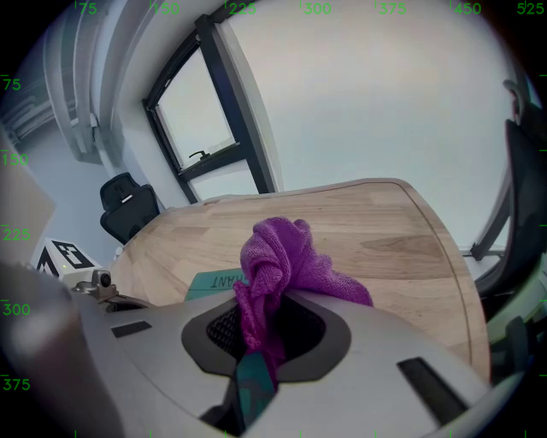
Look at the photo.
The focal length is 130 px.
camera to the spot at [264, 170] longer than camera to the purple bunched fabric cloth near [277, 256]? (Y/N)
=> Y
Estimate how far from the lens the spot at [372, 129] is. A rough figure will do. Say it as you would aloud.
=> forty-two centimetres
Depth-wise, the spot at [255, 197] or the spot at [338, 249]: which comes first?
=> the spot at [338, 249]
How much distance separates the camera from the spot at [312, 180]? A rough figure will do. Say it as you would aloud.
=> seventy-one centimetres
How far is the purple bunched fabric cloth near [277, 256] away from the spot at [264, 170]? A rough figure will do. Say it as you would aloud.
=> seventy centimetres
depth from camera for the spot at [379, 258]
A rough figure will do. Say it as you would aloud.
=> fourteen centimetres
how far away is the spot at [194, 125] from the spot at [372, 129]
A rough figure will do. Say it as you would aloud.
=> one hundred eleven centimetres
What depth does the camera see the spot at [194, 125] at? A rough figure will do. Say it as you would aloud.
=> seventy-three centimetres
